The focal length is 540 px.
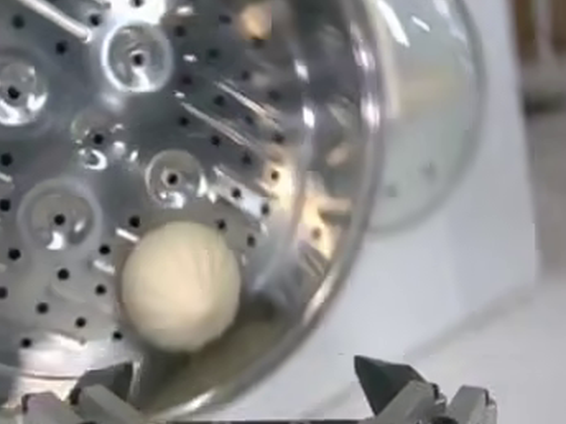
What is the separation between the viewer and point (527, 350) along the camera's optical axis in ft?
2.02

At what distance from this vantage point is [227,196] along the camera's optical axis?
13.54 inches

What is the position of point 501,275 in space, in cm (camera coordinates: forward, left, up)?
(71.0, -27.1, -8.1)

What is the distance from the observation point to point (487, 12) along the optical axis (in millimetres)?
649

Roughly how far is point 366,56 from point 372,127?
0.128 feet

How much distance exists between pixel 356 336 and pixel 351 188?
31.2cm

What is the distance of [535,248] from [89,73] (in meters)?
0.63

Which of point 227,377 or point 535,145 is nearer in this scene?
point 227,377

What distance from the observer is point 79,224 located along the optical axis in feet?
0.99

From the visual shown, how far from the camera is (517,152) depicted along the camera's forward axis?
700 mm

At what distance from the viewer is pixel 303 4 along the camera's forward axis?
1.067 feet

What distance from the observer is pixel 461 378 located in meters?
0.59

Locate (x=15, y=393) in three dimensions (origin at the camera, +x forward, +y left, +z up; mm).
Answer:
(267, 141, -96)

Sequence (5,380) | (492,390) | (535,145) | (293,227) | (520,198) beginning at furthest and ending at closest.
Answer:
1. (535,145)
2. (520,198)
3. (492,390)
4. (293,227)
5. (5,380)

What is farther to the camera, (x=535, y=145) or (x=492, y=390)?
(x=535, y=145)

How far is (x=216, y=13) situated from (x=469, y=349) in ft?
1.59

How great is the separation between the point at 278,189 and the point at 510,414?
13.55 inches

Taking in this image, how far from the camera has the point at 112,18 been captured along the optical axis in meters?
0.30

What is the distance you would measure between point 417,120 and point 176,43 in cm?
35.2

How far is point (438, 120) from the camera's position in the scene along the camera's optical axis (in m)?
0.62

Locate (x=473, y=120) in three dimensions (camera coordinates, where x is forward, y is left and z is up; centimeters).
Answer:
(65.0, -21.3, 10.2)

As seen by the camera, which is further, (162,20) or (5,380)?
(162,20)

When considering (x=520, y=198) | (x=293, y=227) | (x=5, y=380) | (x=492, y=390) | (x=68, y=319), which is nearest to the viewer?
(x=5, y=380)
